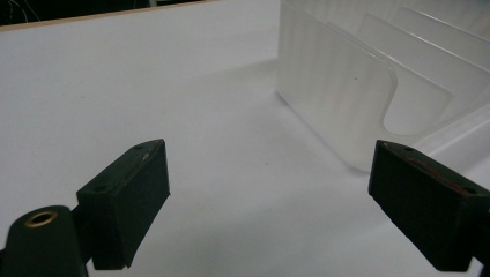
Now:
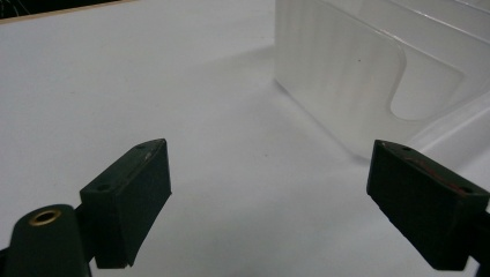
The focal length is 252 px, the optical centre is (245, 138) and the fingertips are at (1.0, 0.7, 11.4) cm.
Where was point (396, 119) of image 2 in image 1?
[389, 134]
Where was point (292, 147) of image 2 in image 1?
[292, 156]
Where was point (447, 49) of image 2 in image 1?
[438, 70]
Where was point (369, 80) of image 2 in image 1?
[364, 96]
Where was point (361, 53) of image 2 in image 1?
[357, 71]
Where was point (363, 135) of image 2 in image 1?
[358, 147]
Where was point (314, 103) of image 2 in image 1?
[314, 115]
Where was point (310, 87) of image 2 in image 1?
[310, 100]
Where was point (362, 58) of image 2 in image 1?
[358, 75]
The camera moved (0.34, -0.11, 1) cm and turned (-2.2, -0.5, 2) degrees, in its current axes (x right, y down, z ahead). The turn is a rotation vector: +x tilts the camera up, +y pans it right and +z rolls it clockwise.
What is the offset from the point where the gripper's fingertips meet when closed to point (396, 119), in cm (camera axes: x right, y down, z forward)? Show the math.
Match in image 1: (389, 134)
Lens distortion: small
Corrected for the turn = (389, 134) rotated by (2.2, 0.5, -2) degrees = (392, 119)
Parallax in x = 392 - 396 = -4 px, too small to triangulate
Estimated depth ≈ 14.5 cm
Right of the camera = (x - centre x) * depth / focal length = (396 - 245) * 14.5 / 252 = 8.7 cm
Down from the camera = (y - centre y) * depth / focal length = (119 - 138) * 14.5 / 252 = -1.1 cm
Offset = (right, down, depth) - fingertips = (8.7, -1.1, 14.5) - (1.0, 0.7, 11.4) = (7.7, -1.8, 3.1) cm
Between the fingers? no
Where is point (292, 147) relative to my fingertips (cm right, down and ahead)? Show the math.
Match in image 1: (292, 156)
Lens distortion: small
Corrected for the turn = (292, 156) rotated by (2.2, 0.5, -2) degrees = (295, 145)
Parallax in x = 295 - 292 = 3 px, too small to triangulate
Estimated depth ≈ 19.4 cm
Right of the camera = (x - centre x) * depth / focal length = (292 - 245) * 19.4 / 252 = 3.6 cm
Down from the camera = (y - centre y) * depth / focal length = (147 - 138) * 19.4 / 252 = 0.7 cm
Offset = (right, down, depth) - fingertips = (3.6, 0.7, 19.4) - (1.0, 0.7, 11.4) = (2.6, 0.0, 8.0) cm
Between the fingers? no
